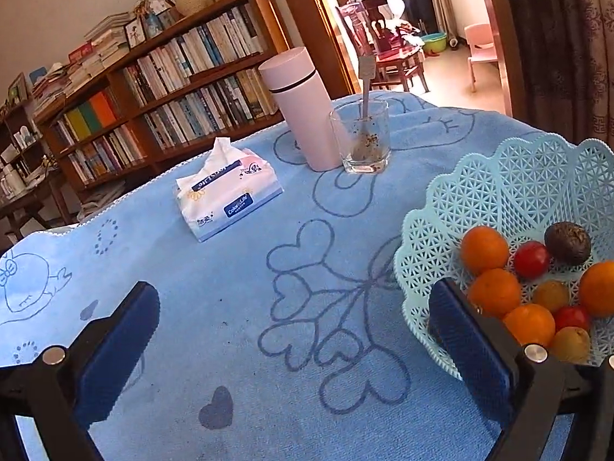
which one closer to camera, the pale blue lattice basket or the pink flask?
A. the pink flask B. the pale blue lattice basket
-> B.
What is the depth value of the blue towel?
A. 22.3cm B. 43.1cm
-> A.
Would the tissue pack make it through a 5.7cm-wide passage?
A. No B. Yes
-> A.
